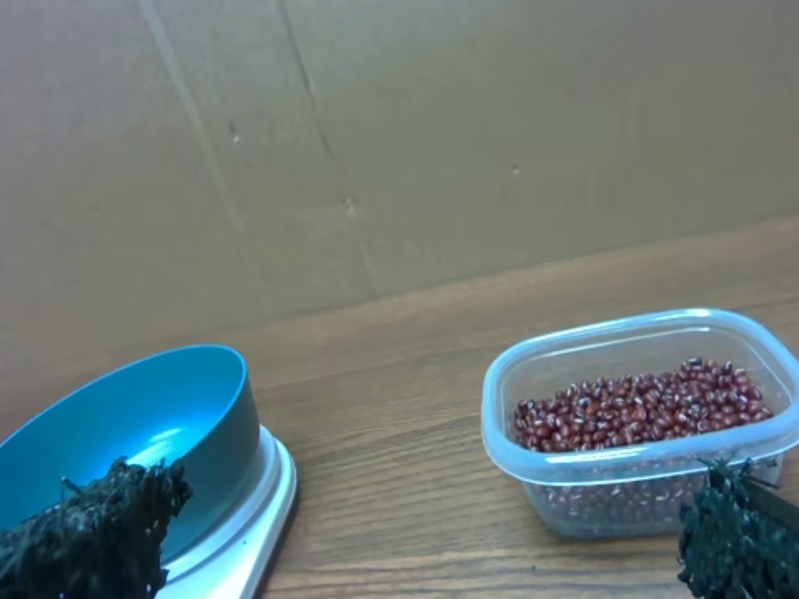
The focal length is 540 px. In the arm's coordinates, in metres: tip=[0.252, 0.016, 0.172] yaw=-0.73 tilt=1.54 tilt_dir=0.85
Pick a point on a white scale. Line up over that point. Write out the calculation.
White scale: at (217, 571)
Going straight down, the gripper lands: below the image
Gap right in the image ~ -0.172 m
Gap up in the image ~ 0.136 m
Image right, in the arm's axes = (cos(yaw), sin(yaw)) = (cos(-0.73), sin(-0.73)) = (0.745, -0.667)
Image up, in the arm's axes = (-sin(yaw), cos(yaw)) = (0.667, 0.745)
Move = gap right * image right + gap up * image up = -0.172 * (0.745, -0.667) + 0.136 * (0.667, 0.745) = (-0.037, 0.216) m
New position = tip + move = (0.252, 0.016) + (-0.037, 0.216) = (0.215, 0.232) m
Distance to move = sqrt((-0.037)**2 + 0.216**2) = 0.219 m
Lined up before the move (within 0.02 m)? 0.219 >= 0.02, so no
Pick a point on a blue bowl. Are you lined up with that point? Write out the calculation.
Blue bowl: at (168, 408)
Going straight down, the gripper lands: below the image
Gap right in the image ~ -0.241 m
Gap up in the image ~ 0.254 m
Image right, in the arm's axes = (cos(yaw), sin(yaw)) = (cos(-0.73), sin(-0.73)) = (0.745, -0.667)
Image up, in the arm's axes = (-sin(yaw), cos(yaw)) = (0.667, 0.745)
Move = gap right * image right + gap up * image up = -0.241 * (0.745, -0.667) + 0.254 * (0.667, 0.745) = (-0.010, 0.350) m
New position = tip + move = (0.252, 0.016) + (-0.010, 0.350) = (0.242, 0.366) m
Distance to move = sqrt((-0.010)**2 + 0.350**2) = 0.350 m
Lined up (within 0.02 m)? 0.350 >= 0.02, so no
